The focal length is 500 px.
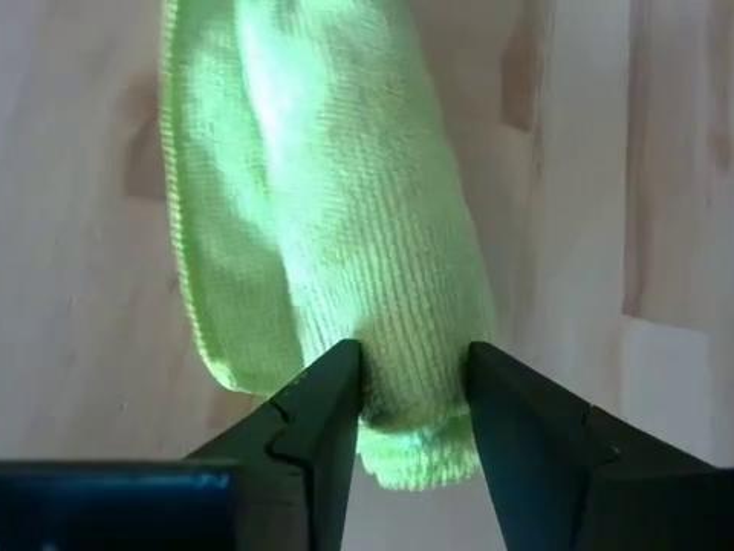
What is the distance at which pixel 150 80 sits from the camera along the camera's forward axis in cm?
13.0

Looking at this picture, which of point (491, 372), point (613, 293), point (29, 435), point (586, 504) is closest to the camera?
point (586, 504)

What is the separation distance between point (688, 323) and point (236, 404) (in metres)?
0.17

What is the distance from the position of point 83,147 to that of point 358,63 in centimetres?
7.0

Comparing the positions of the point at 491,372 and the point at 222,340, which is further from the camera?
the point at 222,340

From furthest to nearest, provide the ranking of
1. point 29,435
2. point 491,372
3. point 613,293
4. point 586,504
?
point 613,293, point 29,435, point 491,372, point 586,504

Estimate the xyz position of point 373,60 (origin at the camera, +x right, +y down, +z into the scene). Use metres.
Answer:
(0.002, -0.050, 0.117)

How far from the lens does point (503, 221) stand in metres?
0.17

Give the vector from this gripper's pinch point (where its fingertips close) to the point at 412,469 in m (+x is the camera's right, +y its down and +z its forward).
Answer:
(-0.003, 0.021, -0.006)

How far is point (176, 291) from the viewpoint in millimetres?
125

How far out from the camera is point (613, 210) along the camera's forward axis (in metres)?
0.18

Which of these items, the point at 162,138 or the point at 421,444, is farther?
the point at 162,138

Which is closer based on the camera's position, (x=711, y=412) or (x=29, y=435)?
(x=29, y=435)

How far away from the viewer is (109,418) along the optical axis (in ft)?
0.38

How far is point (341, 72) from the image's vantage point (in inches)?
4.53

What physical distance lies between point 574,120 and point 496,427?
14.0 centimetres

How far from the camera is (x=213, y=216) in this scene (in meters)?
0.12

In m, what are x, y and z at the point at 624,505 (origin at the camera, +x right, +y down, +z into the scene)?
(0.028, 0.025, 0.052)

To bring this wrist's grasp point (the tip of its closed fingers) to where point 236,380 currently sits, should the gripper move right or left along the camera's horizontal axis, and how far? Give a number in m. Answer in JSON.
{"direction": "left", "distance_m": 0.044}

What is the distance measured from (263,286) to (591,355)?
4.64 inches

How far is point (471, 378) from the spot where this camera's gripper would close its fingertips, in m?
0.01

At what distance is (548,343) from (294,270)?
9.7 centimetres

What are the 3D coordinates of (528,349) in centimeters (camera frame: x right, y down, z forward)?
(5.3, 2.4, 16.1)

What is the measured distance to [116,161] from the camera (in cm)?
12.4

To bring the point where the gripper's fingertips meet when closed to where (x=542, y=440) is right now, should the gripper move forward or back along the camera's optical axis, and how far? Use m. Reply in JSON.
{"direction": "back", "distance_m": 0.039}

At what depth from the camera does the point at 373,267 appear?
10.4 centimetres

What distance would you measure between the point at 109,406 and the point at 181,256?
39mm
